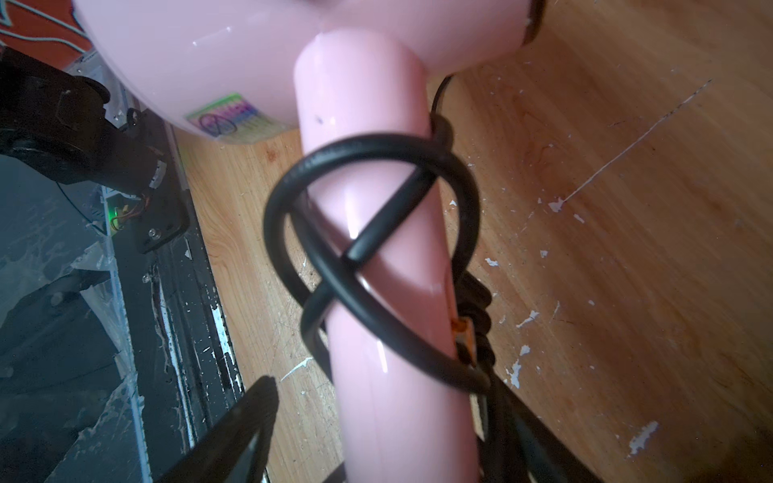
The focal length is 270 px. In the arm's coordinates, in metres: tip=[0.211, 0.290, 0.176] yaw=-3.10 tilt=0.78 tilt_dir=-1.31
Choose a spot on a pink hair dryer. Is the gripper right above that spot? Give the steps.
Pink hair dryer: pixel (242, 69)
Spot straight below the gripper: (379, 389)
Gap right in the image: about -0.027 m
Gap up in the image: about 0.081 m
Image right, in the arm's axes = (cos(yaw), sin(yaw)) = (cos(-3.10), sin(-3.10)) = (-0.999, -0.042)
Image up, in the arm's axes = (-sin(yaw), cos(yaw)) = (0.042, -0.999)
Move = gap right * image right + gap up * image up = -0.027 * (-0.999, -0.042) + 0.081 * (0.042, -0.999) = (0.030, -0.080) m
Target = tip + move = (0.211, 0.290) + (0.030, -0.080) = (0.241, 0.210) m
Length of the move = sqrt(0.030^2 + (-0.080)^2) = 0.085 m
Lined up (within 0.02 m)? 0.085 >= 0.02, so no
